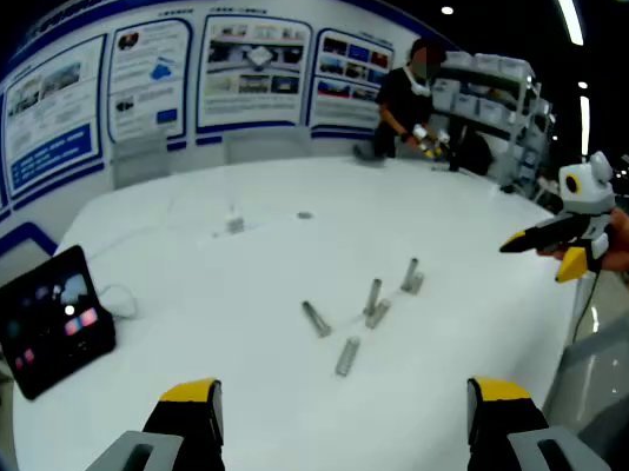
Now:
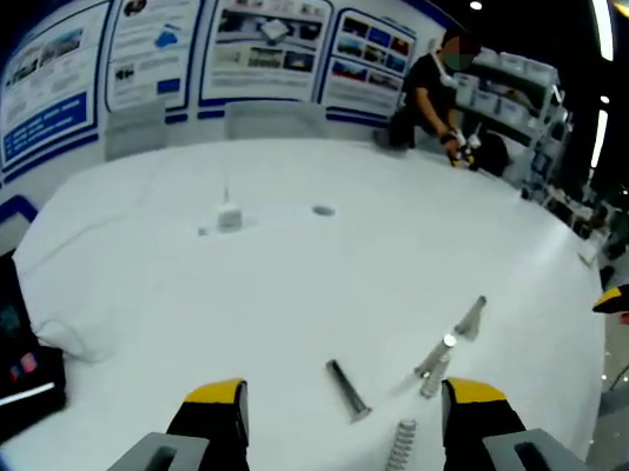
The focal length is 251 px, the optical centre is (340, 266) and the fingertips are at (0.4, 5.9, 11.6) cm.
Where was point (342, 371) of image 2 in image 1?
[312, 307]
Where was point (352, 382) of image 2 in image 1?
[319, 315]
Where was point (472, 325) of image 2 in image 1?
[414, 284]
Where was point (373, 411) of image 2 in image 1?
[333, 332]
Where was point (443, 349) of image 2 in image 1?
[376, 289]
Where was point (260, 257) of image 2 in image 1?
[259, 248]
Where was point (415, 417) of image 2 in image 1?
[359, 337]
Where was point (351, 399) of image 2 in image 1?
[318, 325]
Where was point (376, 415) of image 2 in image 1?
[334, 335]
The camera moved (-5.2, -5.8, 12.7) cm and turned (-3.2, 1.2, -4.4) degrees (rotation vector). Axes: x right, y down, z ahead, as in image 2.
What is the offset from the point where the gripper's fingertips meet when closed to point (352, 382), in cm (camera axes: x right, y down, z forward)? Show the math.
Match in image 1: (319, 315)
Lens distortion: too large to triangulate
Estimated depth ≈ 20.8 cm
Right of the camera ≈ 1.1 cm
Down from the camera ≈ 10.4 cm
Offset = (right, down, depth) - fingertips = (1.1, 10.4, 20.8) - (0.4, 5.9, 11.6) = (0.7, 4.5, 9.2) cm
Between the fingers? no
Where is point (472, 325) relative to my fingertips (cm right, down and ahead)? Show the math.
Match in image 1: (414, 284)
Lens distortion: too large to triangulate
Estimated depth ≈ 27.4 cm
Right of the camera ≈ 16.4 cm
Down from the camera ≈ 7.4 cm
Offset = (right, down, depth) - fingertips = (16.4, 7.4, 27.4) - (0.4, 5.9, 11.6) = (16.0, 1.5, 15.8) cm
Between the fingers? no
